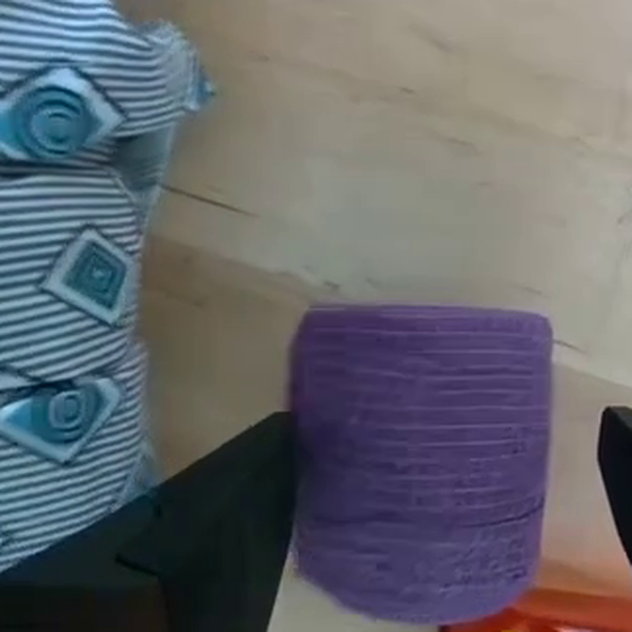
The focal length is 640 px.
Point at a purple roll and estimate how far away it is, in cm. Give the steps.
Location: (418, 379)
Opposite edges: (415, 620), (422, 306)
Span in pixels = sqrt((422 - 415)^2 + (620 - 306)^2) = 314 px
Physical span ≈ 5.3 cm
Distance from the camera = focal length * physical span / span in pixels = 640 * 5.3 / 314 = 10.8 cm
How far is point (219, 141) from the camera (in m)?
0.147
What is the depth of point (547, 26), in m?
0.136
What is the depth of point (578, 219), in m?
0.142
